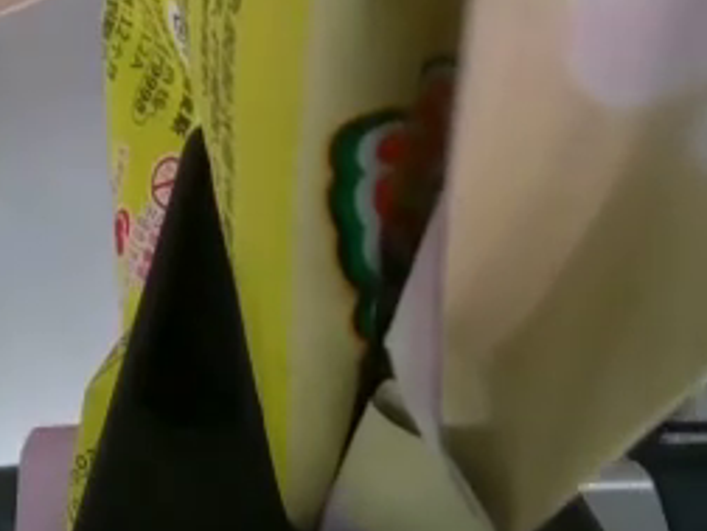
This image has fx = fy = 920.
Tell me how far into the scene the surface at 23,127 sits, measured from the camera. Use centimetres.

It's roughly 149.9 cm from the lens.

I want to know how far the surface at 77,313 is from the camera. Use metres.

Its depth is about 1.664 m.

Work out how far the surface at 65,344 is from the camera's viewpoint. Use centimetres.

171.4 cm or so.

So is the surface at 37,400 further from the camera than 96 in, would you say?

no

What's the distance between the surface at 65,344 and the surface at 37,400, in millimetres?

About 200 mm apart.

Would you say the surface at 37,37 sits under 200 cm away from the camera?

yes

